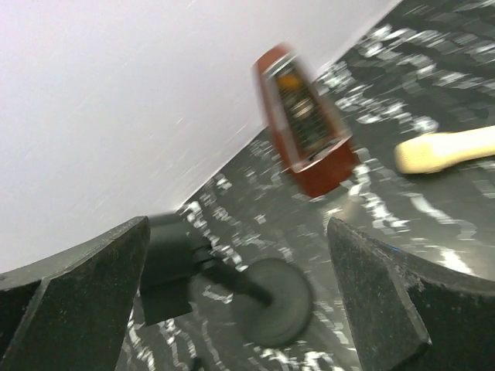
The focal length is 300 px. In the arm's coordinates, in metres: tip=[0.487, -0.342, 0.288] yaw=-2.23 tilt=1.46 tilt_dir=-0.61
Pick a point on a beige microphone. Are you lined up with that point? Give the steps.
Beige microphone: at (431, 152)
Going straight down, the gripper lands at: (328, 316)
Gap right in the image ≈ 0.153 m
Gap up in the image ≈ 0.162 m
Image right, in the arm's axes = (cos(yaw), sin(yaw)) = (cos(-2.23), sin(-2.23)) = (-0.612, -0.790)
Image up, in the arm's axes = (-sin(yaw), cos(yaw)) = (0.790, -0.612)
Move = gap right × image right + gap up × image up = 0.153 × (-0.612, -0.790) + 0.162 × (0.790, -0.612) = (0.034, -0.220) m
Target = tip + move = (0.487, -0.342) + (0.034, -0.220) = (0.521, -0.562) m
Distance to move = √(0.034² + (-0.220)²) = 0.223 m
Lined up (within 0.02 m)? 0.223 ≥ 0.02, so no
